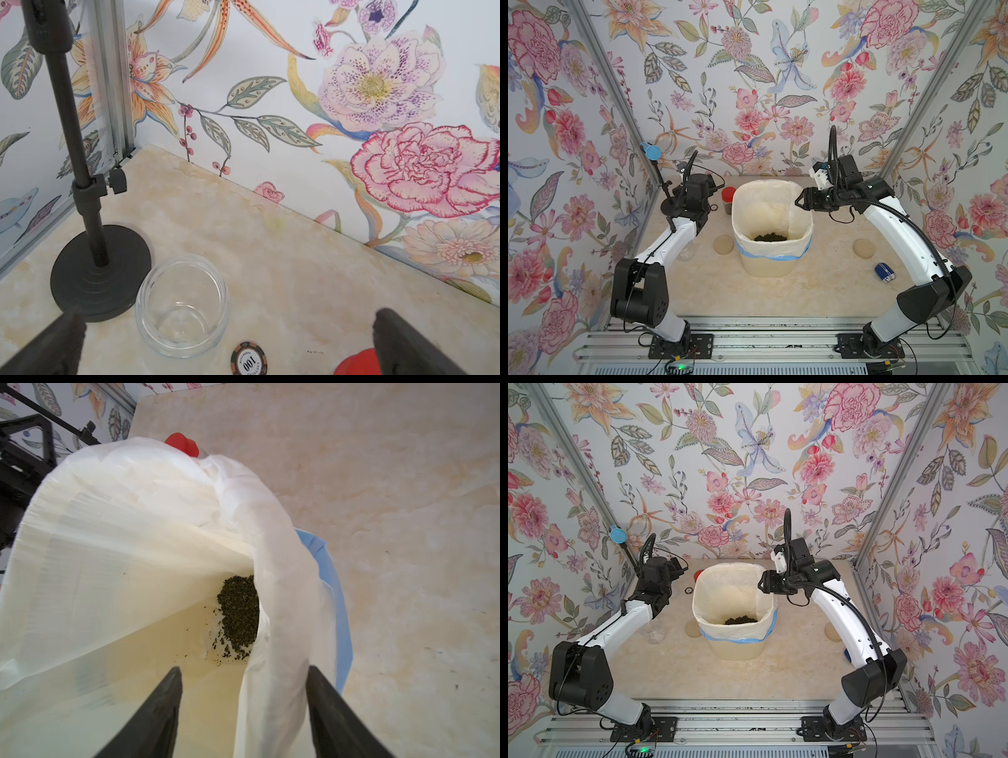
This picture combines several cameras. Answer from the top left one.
For the TCP to aim directly at the round poker chip near x=248, y=363, the required in-plane correction is 0.020m right and 0.237m down.
Projected onto the approach axis, the distance from the fingertips to the round poker chip near x=248, y=363 comes to 0.128m.
